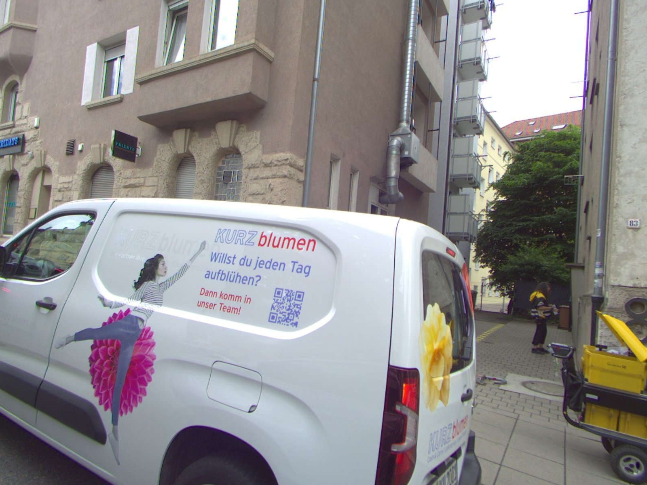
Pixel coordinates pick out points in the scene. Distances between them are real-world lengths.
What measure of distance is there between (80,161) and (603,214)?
12.9 metres

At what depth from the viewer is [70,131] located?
39.6ft

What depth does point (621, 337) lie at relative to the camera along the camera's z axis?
429 cm

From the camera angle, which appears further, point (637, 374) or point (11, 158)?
point (11, 158)

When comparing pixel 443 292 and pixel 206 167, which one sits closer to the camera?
pixel 443 292

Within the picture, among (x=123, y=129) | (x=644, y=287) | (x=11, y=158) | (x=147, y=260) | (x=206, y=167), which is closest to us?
(x=147, y=260)

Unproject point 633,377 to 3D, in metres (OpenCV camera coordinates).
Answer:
(2.88, 1.21, 3.76)

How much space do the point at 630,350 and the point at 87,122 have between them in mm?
13285

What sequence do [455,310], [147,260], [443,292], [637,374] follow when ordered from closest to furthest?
[443,292] → [455,310] → [147,260] → [637,374]

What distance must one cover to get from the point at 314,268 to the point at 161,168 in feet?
30.2

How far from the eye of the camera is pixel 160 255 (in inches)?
86.9

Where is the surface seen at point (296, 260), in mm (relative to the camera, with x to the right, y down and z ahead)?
(-127, 78, 1825)

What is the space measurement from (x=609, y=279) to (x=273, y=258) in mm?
5231

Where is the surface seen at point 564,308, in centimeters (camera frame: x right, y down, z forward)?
(969, 255, 1625)

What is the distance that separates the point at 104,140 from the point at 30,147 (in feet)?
14.4

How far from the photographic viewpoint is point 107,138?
36.1 ft

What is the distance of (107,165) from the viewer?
11.2 m

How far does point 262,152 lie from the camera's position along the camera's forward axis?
8.04m

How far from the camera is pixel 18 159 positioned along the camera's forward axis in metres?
13.7

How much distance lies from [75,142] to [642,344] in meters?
13.7

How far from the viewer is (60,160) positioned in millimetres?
12233

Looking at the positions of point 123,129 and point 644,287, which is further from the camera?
point 123,129

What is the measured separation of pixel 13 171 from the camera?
45.6 feet
